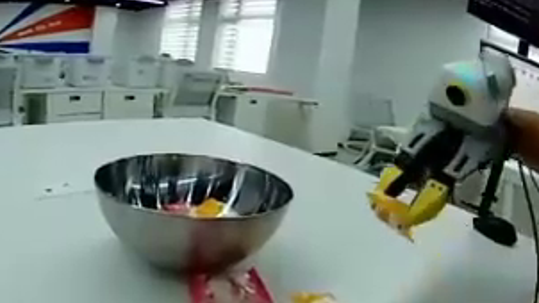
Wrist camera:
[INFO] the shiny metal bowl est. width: 15.9 cm
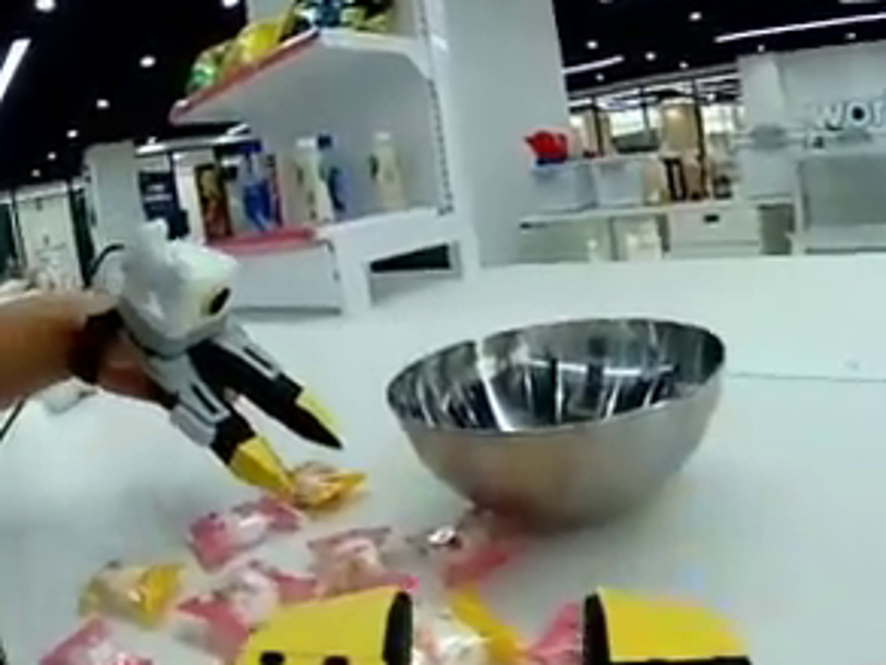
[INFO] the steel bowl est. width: 15.7 cm
